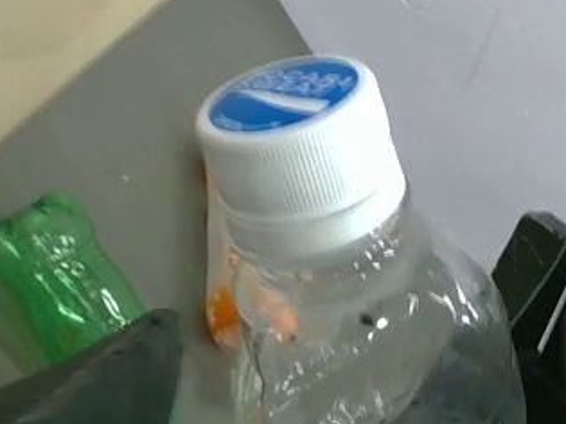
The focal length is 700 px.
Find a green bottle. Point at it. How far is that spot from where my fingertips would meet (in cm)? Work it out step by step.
Where the fingertips would meet: at (369, 323), depth ≈ 14.9 cm
Green bottle: at (78, 299), depth ≈ 40.1 cm
Ahead = object depth - fingertip depth = 40.1 - 14.9 = 25.2 cm
Right of the fingertips ≈ -16.5 cm
Down from the fingertips ≈ 1.9 cm
Straight-line distance = sqrt(ahead^2 + right^2 + down^2) = sqrt(25.2^2 + (-16.5)^2 + 1.9^2) = 30.2 cm
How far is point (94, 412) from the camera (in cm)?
10.5
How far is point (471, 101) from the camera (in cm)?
78.5
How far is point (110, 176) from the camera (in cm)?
51.5
